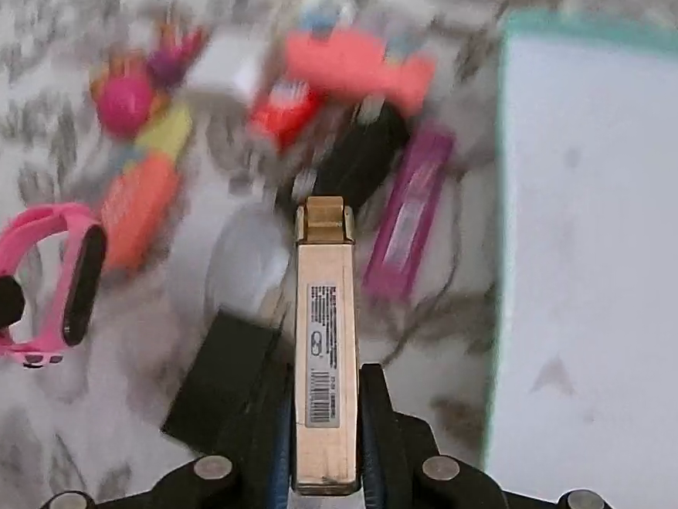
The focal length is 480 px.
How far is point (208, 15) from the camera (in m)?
0.289
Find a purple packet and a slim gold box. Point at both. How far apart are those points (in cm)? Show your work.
Purple packet: at (408, 211), depth ≈ 19.1 cm
Slim gold box: at (325, 327), depth ≈ 11.6 cm
Gap in the image plane ≈ 4.9 cm
Depth gap = 19.1 − 11.6 = 7.5 cm
Distance = √(gap in the image plane² + depth gap²) = √(4.9² + 7.5²) = 9.0 cm
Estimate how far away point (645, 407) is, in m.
0.145
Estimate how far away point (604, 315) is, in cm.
16.3
